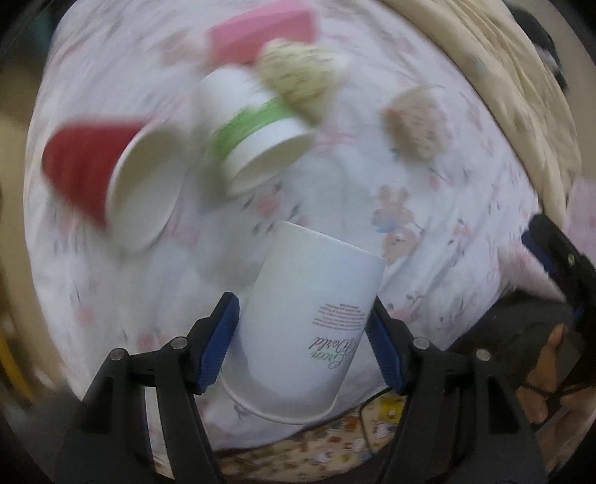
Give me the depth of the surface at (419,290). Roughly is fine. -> 20 centimetres
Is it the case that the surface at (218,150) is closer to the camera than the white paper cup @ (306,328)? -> No
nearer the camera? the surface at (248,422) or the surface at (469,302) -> The surface at (248,422)
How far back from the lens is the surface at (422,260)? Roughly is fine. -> 22 centimetres
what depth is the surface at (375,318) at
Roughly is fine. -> 10 centimetres
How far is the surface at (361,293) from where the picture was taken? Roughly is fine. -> 9 centimetres
